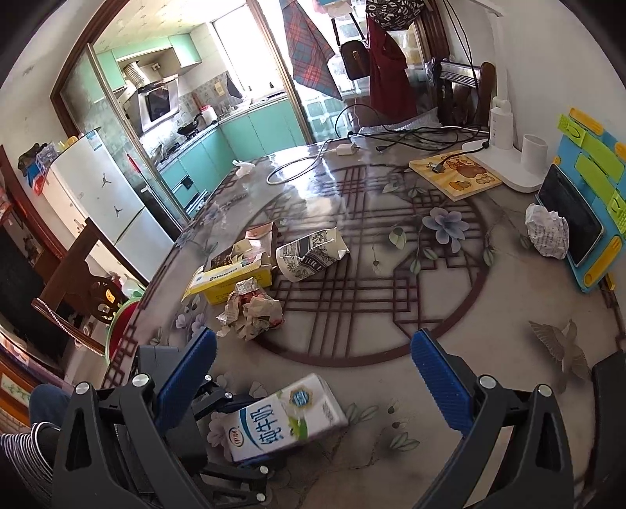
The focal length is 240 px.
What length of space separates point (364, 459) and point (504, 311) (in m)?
0.213

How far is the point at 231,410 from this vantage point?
19.2 centimetres

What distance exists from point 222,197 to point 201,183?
197.9 cm

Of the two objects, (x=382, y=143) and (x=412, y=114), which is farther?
(x=412, y=114)

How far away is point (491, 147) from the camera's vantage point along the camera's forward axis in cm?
37.2

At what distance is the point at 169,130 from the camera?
226.3 cm

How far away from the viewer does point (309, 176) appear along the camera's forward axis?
53.4 centimetres

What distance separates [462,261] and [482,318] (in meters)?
0.083

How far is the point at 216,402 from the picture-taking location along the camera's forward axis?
0.185 m

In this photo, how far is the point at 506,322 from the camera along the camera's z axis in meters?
0.195

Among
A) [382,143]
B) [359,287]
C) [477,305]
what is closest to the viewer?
[477,305]

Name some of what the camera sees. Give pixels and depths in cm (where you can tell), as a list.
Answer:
- crushed printed carton (309, 255): 29.2 cm
- yellow cardboard box (231, 280)

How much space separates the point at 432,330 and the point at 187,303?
38.0 cm

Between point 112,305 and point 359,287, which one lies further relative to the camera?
point 112,305

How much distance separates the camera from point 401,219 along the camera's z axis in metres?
0.351

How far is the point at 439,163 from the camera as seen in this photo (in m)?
0.394

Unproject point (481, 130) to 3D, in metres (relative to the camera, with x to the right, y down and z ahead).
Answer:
(0.469, -0.373, 0.474)

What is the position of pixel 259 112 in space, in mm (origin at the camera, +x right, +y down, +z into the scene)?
(-617, -1717, 2287)
